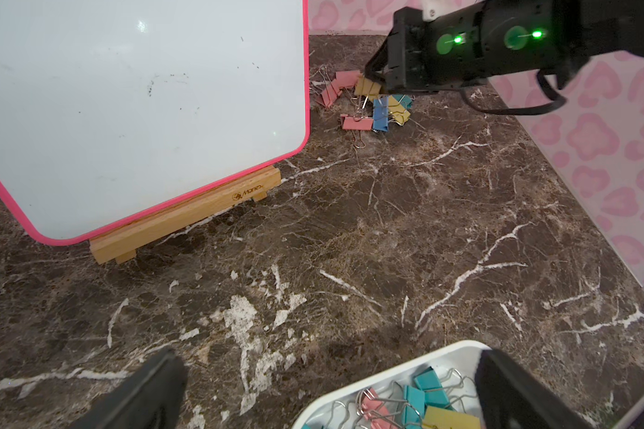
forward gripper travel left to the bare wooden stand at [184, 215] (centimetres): 20.0
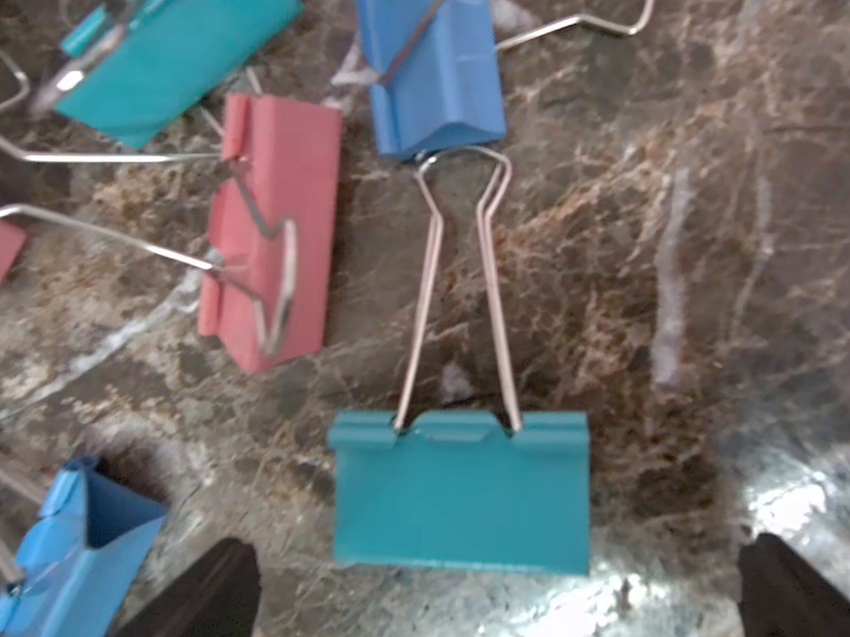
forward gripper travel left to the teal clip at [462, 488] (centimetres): 0.9
